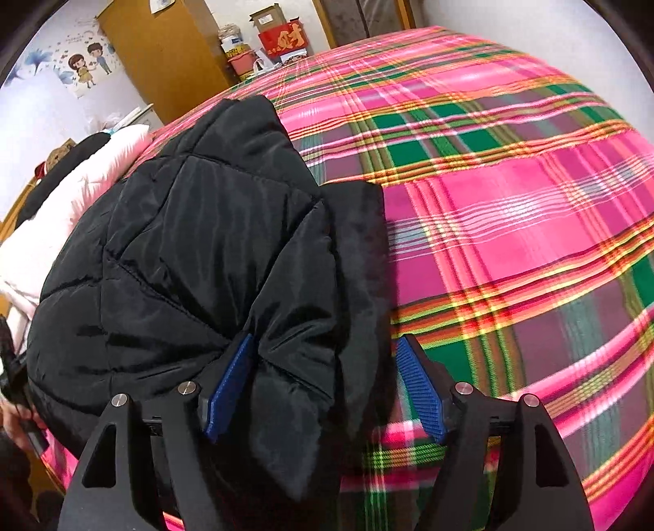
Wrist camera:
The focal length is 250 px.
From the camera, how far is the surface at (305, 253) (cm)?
Looks like 11.1 cm.
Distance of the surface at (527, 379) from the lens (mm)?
89 mm, roughly.
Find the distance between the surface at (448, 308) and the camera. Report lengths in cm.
The depth is 12.7 cm.
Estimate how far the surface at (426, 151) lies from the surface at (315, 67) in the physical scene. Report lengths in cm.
Estimated: 60.5 cm.
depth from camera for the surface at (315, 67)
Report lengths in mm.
That's 542 mm.
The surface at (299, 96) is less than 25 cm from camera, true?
No
